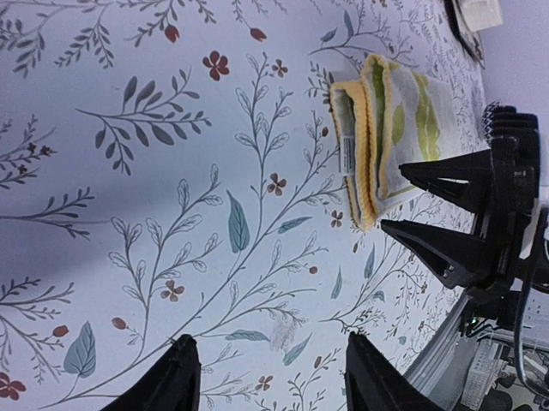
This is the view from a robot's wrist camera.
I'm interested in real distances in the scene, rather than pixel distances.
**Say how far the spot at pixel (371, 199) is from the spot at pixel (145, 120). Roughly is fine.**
17 centimeters

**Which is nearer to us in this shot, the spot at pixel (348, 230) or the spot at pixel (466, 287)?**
the spot at pixel (466, 287)

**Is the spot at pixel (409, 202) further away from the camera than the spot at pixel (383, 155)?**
yes

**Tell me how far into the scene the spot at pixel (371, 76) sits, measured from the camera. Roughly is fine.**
19 centimeters

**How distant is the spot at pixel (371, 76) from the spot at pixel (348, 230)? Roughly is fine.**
12 centimeters

